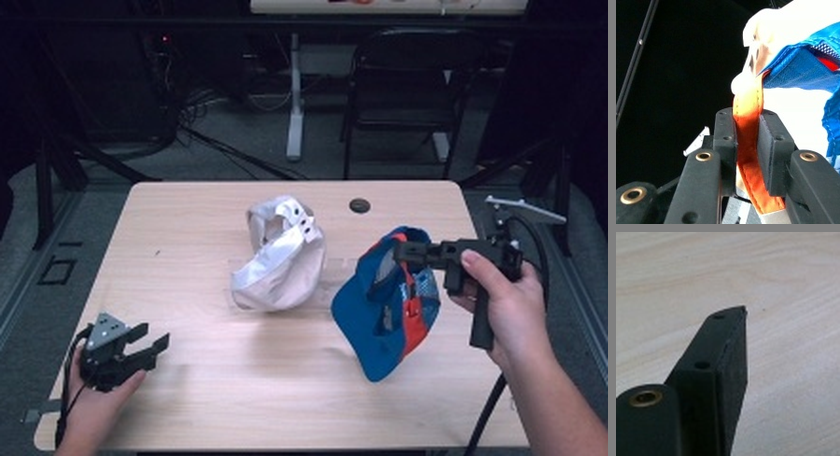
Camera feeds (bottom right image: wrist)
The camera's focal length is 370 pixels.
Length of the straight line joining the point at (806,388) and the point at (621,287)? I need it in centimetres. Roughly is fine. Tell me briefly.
~11 centimeters

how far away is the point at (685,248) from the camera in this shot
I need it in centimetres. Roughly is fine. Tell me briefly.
That's 21 centimeters.

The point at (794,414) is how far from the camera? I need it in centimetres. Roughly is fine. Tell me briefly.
Its depth is about 15 centimeters.

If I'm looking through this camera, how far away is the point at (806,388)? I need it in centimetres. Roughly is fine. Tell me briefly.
It's 15 centimeters away.

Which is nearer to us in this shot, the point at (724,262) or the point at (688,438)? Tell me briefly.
The closer one is the point at (688,438).

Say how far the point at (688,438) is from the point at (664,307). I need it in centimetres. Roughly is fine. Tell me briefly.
~11 centimeters

